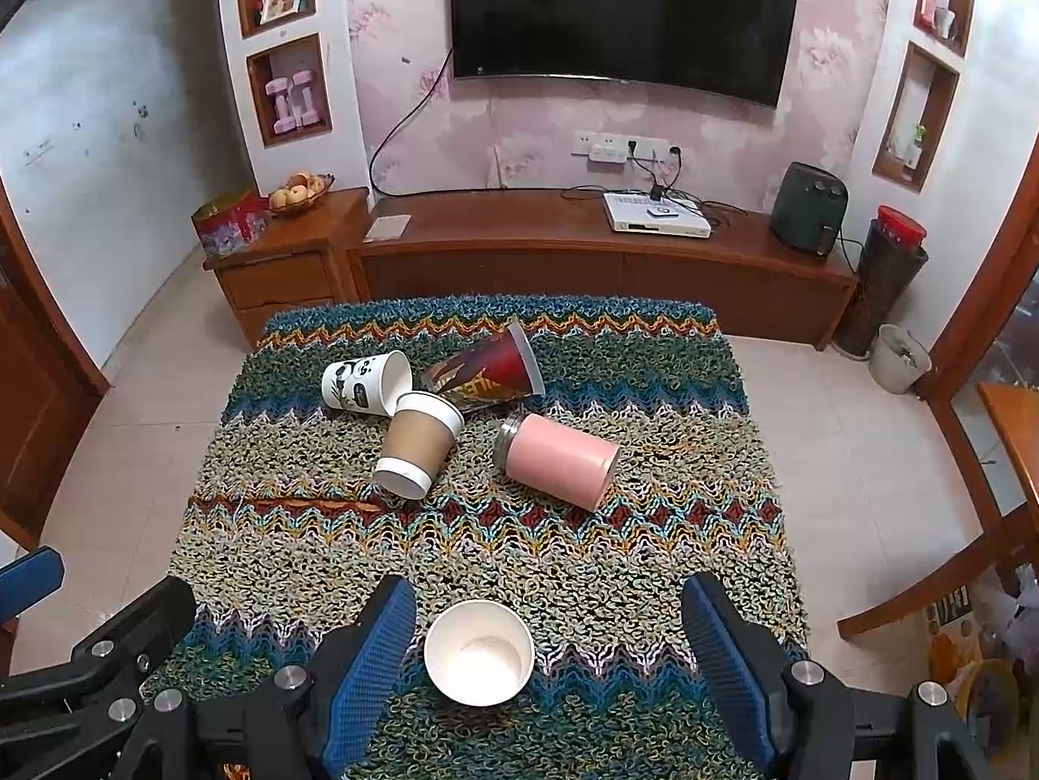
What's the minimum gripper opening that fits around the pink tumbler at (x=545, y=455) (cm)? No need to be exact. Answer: The pink tumbler at (x=545, y=455): about 6 cm.
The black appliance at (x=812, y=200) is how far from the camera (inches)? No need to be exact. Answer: Close to 47 in.
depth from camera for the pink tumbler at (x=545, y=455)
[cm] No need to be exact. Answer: Estimated at 41 cm.
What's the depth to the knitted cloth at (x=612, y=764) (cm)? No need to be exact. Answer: 31 cm, roughly.
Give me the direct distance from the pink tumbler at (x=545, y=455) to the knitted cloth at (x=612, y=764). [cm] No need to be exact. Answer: Best guess: 27 cm.
